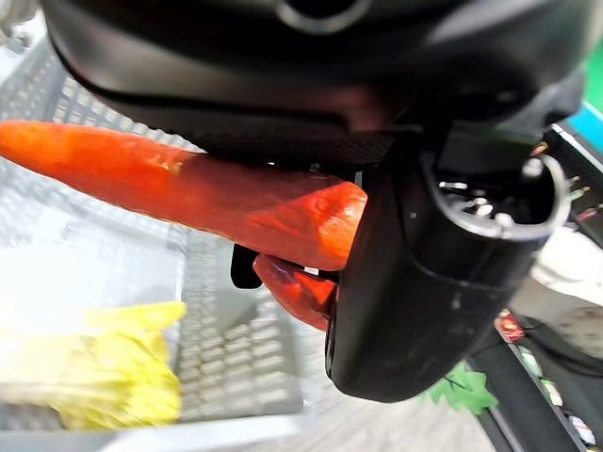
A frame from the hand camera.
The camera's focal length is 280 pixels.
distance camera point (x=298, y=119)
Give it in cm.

Around 5 cm

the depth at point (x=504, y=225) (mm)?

Around 52 mm

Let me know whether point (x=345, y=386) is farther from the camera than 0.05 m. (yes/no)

Yes

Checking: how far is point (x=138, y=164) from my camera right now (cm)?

Around 10 cm

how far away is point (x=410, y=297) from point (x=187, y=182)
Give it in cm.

Around 7 cm

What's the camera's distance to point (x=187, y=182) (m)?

Around 0.09 m

